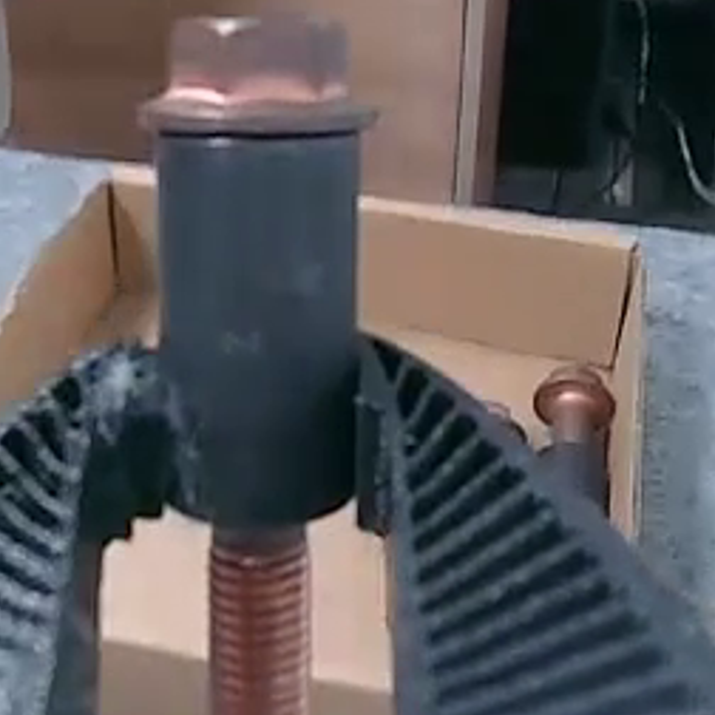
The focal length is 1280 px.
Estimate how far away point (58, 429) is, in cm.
11.3
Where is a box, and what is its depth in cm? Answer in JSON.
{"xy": [495, 296], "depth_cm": 36.0}
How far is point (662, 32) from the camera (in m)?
1.63
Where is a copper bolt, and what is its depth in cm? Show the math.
Location: (259, 659)
Opposite edges: (211, 675), (310, 675)
Apparent size = 310 - 211 = 99 px
True size ≈ 1.0 cm
Distance from the camera = focal length · true size / apparent size = 1280 · 1.0 / 99 = 12.9 cm
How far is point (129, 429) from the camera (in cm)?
11.8
